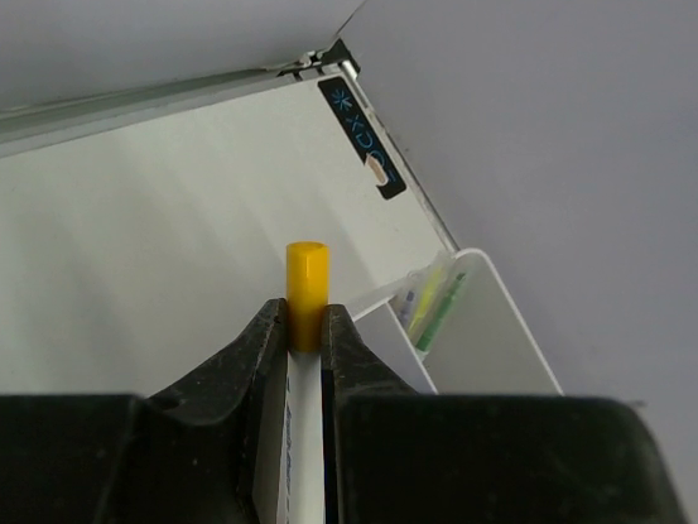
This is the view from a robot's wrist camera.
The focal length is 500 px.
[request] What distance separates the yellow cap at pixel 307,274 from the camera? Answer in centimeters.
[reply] 13.2 cm.
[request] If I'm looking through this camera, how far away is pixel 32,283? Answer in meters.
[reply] 0.228 m.
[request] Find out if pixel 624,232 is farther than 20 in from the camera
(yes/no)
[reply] No.
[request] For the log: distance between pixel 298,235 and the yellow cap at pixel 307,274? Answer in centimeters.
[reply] 20.8 cm.
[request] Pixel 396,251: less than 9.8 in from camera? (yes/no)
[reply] No.
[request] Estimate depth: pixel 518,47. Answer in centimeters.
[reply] 36.7 cm.
